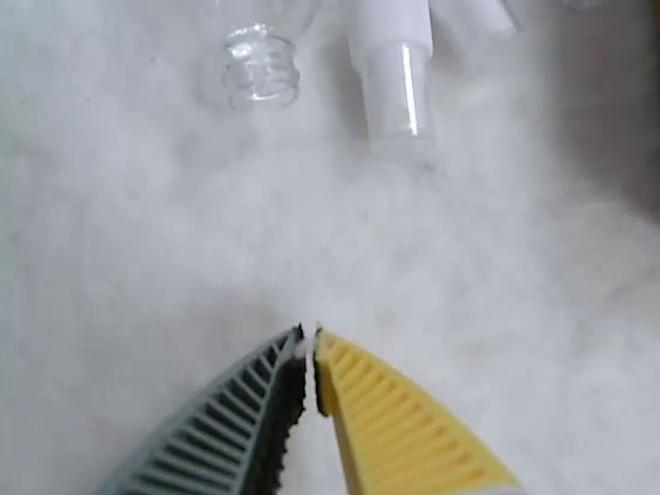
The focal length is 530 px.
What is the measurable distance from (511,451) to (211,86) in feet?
0.452

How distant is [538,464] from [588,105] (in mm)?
108

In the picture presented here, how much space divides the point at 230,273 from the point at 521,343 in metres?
0.085

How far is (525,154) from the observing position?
0.162 m

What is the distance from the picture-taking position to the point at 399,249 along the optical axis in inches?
6.17

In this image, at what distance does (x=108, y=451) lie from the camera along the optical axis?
14.6 centimetres

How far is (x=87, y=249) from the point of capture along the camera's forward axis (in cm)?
15.7

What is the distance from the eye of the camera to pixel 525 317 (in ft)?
0.502

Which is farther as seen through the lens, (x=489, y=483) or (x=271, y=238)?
(x=271, y=238)

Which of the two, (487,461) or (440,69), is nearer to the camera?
(487,461)

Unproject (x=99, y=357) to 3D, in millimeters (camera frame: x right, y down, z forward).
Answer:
(-64, 31, 151)

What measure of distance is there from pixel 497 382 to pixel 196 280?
0.296 ft

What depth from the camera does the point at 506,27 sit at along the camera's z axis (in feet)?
0.554

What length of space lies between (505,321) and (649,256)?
47 mm

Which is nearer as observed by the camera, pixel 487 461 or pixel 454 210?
pixel 487 461

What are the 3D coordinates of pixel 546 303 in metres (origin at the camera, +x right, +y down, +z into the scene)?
(0.062, 0.016, 0.154)

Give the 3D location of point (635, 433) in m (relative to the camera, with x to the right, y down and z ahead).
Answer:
(0.083, 0.051, 0.146)

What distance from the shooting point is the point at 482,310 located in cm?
15.3

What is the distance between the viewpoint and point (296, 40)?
169mm

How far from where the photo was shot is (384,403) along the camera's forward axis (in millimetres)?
104

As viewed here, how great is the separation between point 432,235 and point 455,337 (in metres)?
0.030
